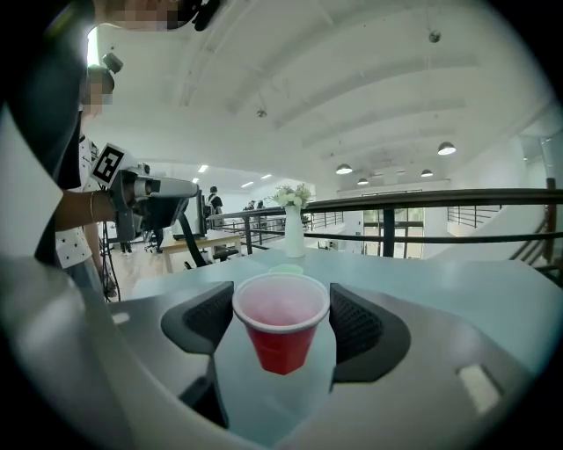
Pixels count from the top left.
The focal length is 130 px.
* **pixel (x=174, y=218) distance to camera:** 22.0 cm
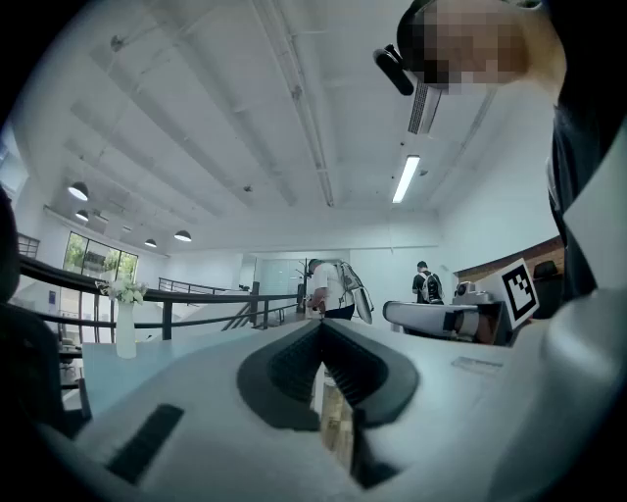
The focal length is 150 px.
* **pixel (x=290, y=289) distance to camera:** 547.7 cm
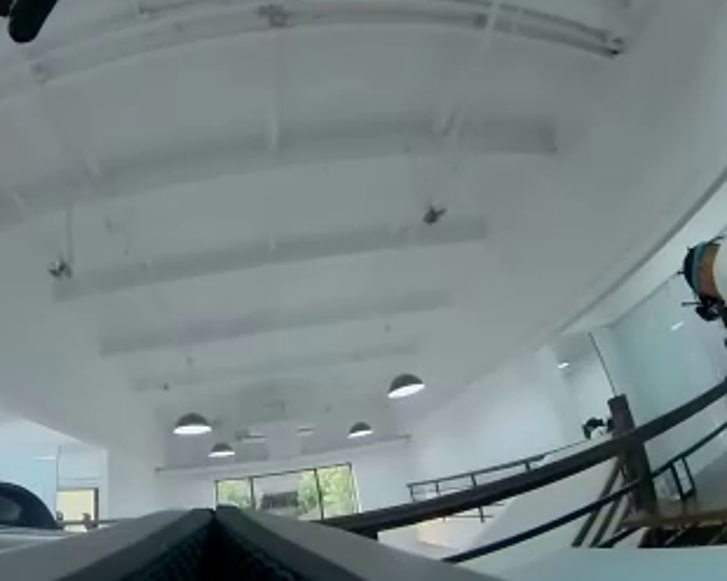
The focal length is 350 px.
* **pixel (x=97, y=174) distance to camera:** 233.0 cm
